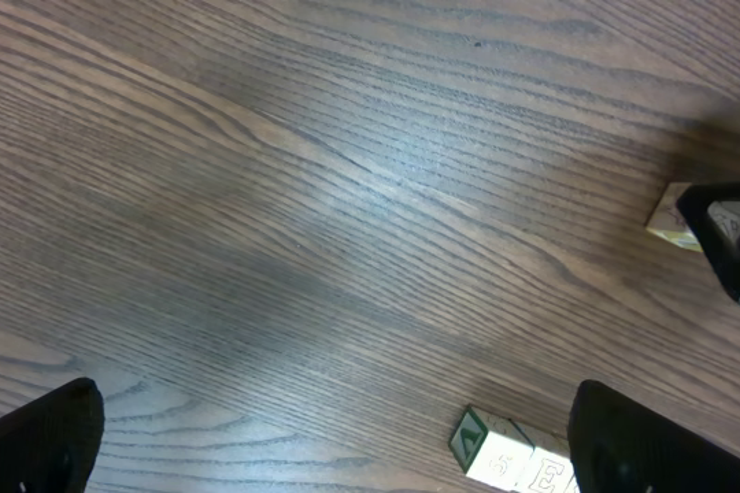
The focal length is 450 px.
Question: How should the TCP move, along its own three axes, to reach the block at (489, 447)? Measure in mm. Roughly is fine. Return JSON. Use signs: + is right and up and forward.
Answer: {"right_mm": 89, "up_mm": -134, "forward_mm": 101}

